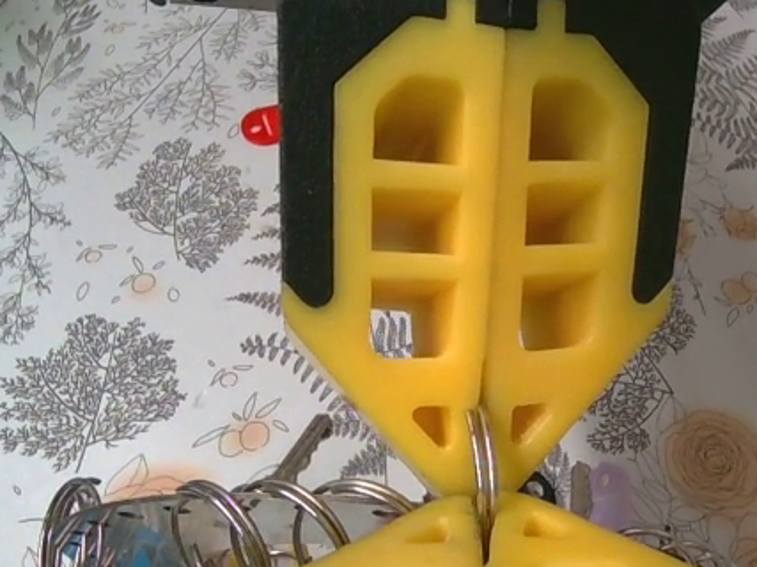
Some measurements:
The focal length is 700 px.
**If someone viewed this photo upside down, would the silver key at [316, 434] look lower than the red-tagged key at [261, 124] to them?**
no

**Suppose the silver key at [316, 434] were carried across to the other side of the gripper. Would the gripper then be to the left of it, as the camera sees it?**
yes

